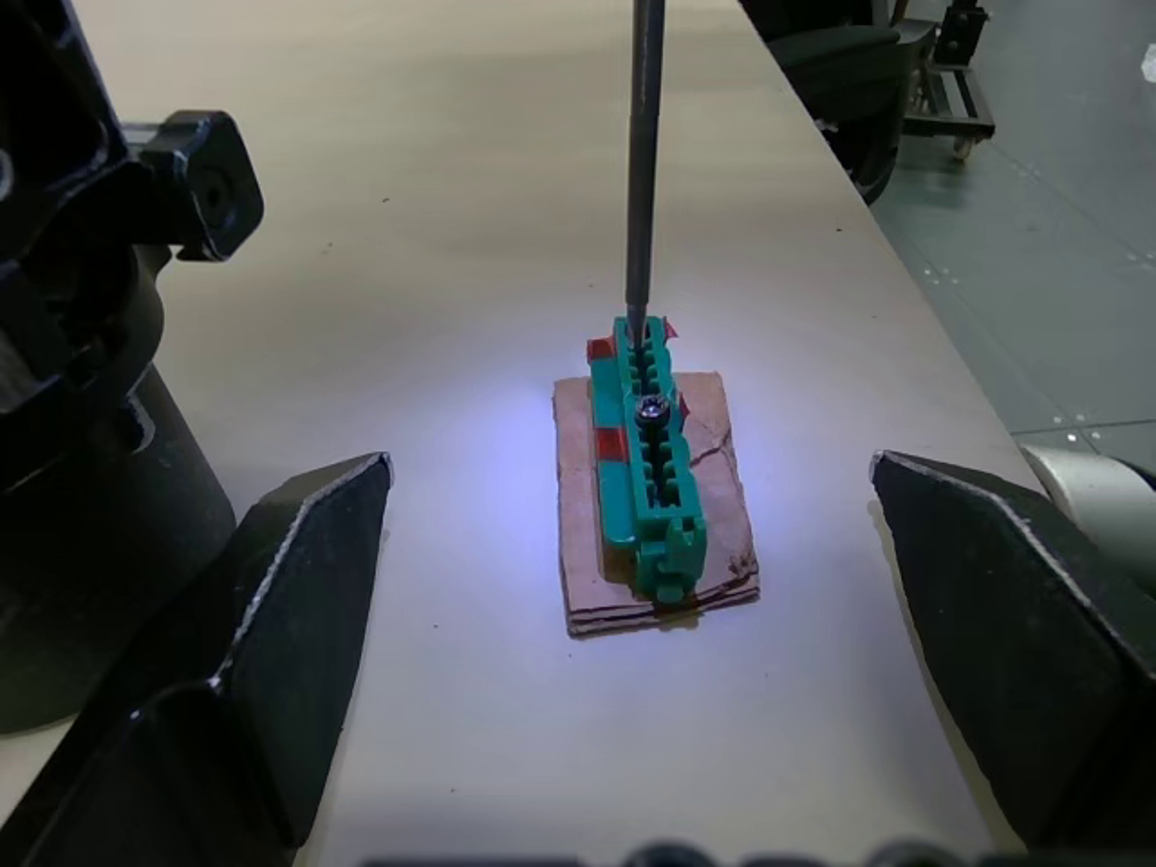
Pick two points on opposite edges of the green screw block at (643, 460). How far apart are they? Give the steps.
Actual size ≈ 1.3 cm
Opposite edges: (596, 465), (689, 456)
Size in pixels = √((689 − 596)² + (465 − 456)²) = 93 px
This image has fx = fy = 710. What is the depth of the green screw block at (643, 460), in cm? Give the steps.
Distance = focal length × actual size ÷ size in pixels = 710 × 1.3 ÷ 93 = 9.9 cm
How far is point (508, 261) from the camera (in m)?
0.16
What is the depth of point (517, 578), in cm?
10.0
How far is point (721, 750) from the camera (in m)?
0.08
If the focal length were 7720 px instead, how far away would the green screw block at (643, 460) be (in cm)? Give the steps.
Distance = focal length × actual size ÷ size in pixels = 7720 × 1.3 ÷ 93 = 107.9 cm
